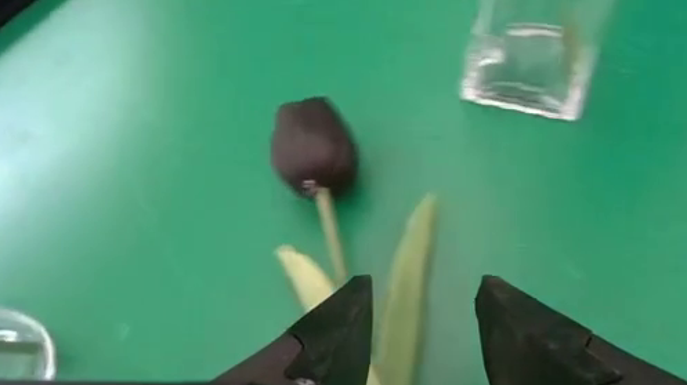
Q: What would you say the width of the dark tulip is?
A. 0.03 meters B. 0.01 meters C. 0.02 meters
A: A
